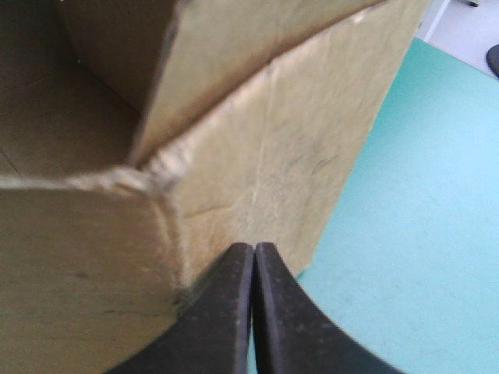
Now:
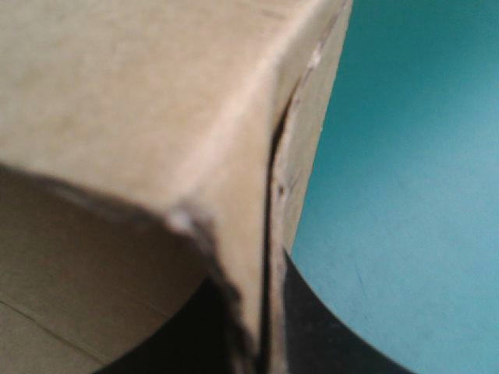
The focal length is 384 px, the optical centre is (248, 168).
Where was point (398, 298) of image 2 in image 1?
[315, 263]
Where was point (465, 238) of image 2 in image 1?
[369, 207]
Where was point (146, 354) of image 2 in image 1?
on the gripper
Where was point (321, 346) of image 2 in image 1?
on the gripper
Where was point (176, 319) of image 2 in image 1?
on the gripper
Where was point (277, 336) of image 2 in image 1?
on the gripper
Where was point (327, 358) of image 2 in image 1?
on the gripper
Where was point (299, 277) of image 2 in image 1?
on the gripper
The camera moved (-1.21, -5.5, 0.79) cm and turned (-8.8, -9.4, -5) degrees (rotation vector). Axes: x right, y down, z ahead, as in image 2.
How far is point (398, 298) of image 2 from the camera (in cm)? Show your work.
Match in image 1: (315, 263)
Lens distortion: small
Corrected for the turn = (315, 263) rotated by (8.8, 9.4, 5) degrees = (373, 213)
Parallax in y = 213 - 298 = -85 px
Pixels from centre = 213 - 168 = 45 px
Depth = (focal length · move down - pixels from centre · move ahead) / parallax = (384 · (-5.5) - 45 · 0.79) / (-85) = (-2112 - 35.55) / (-85) = -2147.55 / (-85) = 25.3 cm
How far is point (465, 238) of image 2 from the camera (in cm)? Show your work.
Match in image 1: (369, 207)
Lens distortion: small
Corrected for the turn = (369, 207) rotated by (8.8, 9.4, 5) degrees = (440, 162)
Parallax in y = 162 - 238 = -76 px
Pixels from centre = 162 - 168 = -6 px
Depth = (focal length · move down - pixels from centre · move ahead) / parallax = (384 · (-5.5) - (-6) · 0.79) / (-76) = (-2112 - (-4.74)) / (-76) = -2107.26 / (-76) = 27.7 cm
